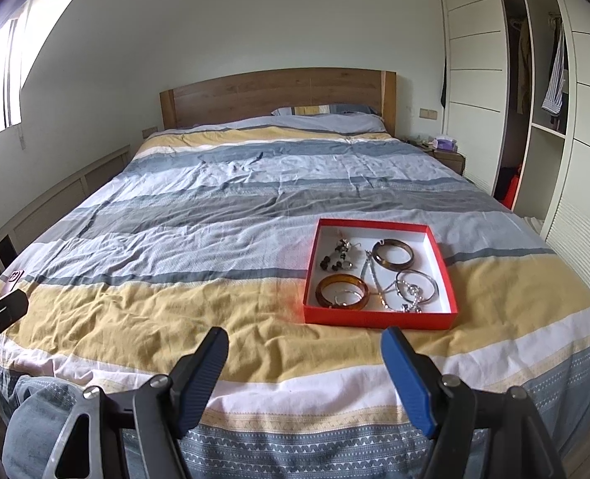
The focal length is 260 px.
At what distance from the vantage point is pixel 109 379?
0.21 m

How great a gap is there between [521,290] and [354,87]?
1.82 metres

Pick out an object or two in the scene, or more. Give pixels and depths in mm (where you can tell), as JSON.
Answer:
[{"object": "thin silver bangle", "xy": [427, 281]}, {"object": "open wardrobe", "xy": [542, 106]}, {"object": "dark brown bangle", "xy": [392, 252]}, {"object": "shallow red box", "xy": [375, 317], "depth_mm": 286}, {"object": "amber bangle", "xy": [324, 285]}, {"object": "bedside table", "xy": [445, 156], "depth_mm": 1560}]

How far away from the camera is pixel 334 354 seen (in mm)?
267

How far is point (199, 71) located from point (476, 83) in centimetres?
203.3

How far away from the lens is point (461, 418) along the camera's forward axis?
0.05 metres

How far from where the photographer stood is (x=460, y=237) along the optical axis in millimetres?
442

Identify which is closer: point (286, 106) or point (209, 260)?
point (209, 260)

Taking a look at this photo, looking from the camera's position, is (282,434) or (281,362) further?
(281,362)

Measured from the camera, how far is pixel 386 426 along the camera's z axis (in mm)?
176

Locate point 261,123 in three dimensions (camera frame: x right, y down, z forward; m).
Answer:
(-0.217, -0.754, 1.526)

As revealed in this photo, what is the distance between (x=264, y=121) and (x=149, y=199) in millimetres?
1065

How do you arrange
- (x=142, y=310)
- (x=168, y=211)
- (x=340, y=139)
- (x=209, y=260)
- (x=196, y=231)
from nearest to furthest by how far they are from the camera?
(x=142, y=310), (x=209, y=260), (x=196, y=231), (x=168, y=211), (x=340, y=139)

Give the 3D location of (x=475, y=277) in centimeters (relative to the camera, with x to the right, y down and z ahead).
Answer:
(29.3, 5.7, 33.7)

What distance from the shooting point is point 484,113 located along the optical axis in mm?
1205

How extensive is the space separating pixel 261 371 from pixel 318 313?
3.85 inches

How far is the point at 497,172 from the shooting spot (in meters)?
1.20

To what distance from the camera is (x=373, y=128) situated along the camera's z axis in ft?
4.93
